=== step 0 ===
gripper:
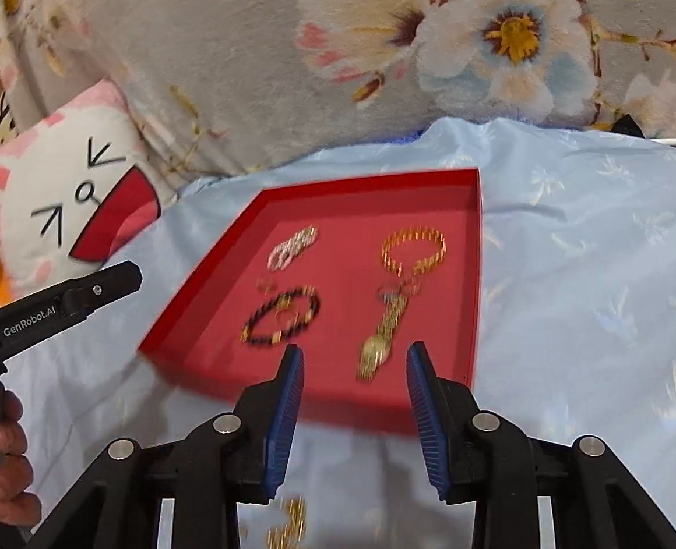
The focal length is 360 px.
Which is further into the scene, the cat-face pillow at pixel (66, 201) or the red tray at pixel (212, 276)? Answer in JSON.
{"answer": "cat-face pillow"}
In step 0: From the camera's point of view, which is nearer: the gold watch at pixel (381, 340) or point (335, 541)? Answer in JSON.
{"answer": "point (335, 541)"}
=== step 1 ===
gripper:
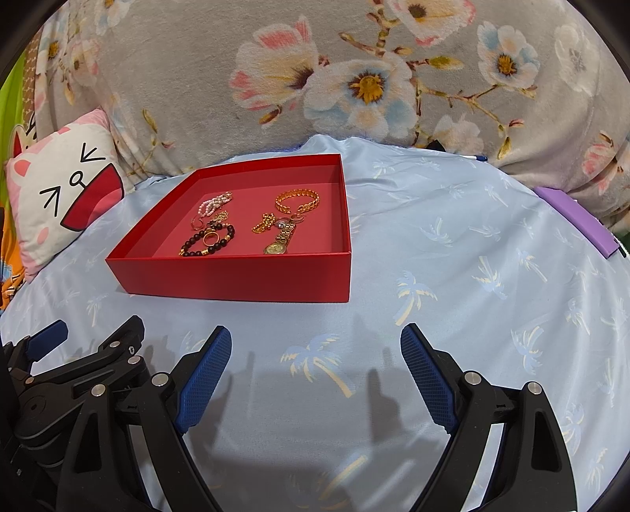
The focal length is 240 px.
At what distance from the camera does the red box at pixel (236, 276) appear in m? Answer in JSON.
{"answer_m": 0.178}
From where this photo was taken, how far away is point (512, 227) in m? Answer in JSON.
{"answer_m": 0.255}
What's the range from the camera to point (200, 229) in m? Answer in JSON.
{"answer_m": 0.298}
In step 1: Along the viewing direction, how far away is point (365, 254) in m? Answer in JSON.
{"answer_m": 0.235}
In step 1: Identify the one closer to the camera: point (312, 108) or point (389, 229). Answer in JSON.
{"answer": "point (389, 229)"}
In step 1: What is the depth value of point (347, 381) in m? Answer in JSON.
{"answer_m": 0.139}
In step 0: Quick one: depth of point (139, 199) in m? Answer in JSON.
{"answer_m": 0.527}
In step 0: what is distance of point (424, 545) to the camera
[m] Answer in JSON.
{"answer_m": 0.142}
